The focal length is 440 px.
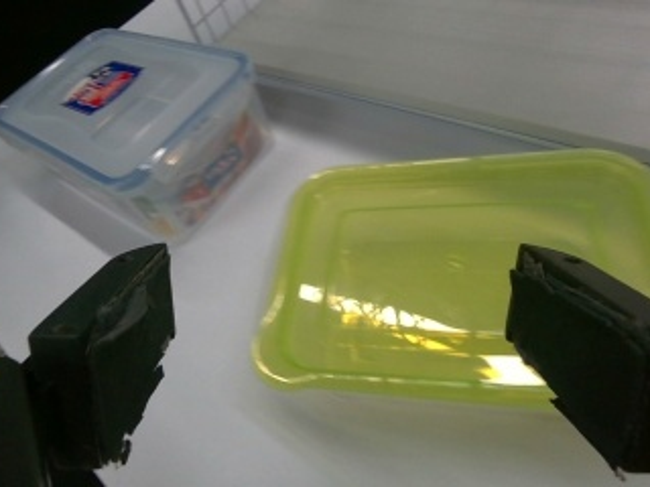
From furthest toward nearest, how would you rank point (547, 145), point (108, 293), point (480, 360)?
point (547, 145)
point (480, 360)
point (108, 293)

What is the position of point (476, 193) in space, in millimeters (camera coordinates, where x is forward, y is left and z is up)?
(199, -67, 22)

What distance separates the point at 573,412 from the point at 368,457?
130mm

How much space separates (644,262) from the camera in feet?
0.538

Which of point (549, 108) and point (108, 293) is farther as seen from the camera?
point (549, 108)

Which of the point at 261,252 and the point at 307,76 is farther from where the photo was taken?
the point at 307,76

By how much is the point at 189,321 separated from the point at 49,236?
0.522 ft

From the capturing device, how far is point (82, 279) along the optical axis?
29.1 centimetres

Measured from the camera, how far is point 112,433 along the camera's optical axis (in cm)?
6.8

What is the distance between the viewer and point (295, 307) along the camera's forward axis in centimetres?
18.5

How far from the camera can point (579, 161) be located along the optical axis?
19.0 cm

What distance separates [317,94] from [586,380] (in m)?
0.307

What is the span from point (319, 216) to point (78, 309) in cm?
15.0

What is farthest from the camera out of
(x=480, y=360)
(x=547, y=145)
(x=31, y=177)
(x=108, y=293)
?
(x=31, y=177)

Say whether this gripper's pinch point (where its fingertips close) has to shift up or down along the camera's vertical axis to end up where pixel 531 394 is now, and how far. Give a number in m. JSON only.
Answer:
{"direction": "down", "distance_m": 0.042}

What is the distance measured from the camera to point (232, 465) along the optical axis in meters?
0.200

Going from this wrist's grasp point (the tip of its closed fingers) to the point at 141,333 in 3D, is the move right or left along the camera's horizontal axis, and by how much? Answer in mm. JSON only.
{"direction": "left", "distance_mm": 36}

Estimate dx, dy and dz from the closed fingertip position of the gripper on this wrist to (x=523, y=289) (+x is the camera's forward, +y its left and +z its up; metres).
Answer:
(-0.023, -0.036, -0.003)

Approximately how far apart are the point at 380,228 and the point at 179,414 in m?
0.138

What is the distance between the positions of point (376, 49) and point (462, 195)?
0.191 m

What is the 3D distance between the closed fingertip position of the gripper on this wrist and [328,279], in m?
0.081

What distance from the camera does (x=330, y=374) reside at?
164mm

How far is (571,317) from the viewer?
7.8 cm

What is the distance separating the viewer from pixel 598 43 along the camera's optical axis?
282 millimetres

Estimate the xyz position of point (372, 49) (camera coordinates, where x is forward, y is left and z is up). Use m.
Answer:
(0.342, -0.037, 0.150)

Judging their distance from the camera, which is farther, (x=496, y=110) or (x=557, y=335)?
(x=496, y=110)

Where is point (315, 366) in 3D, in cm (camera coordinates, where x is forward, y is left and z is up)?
(17.0, 0.4, -4.7)
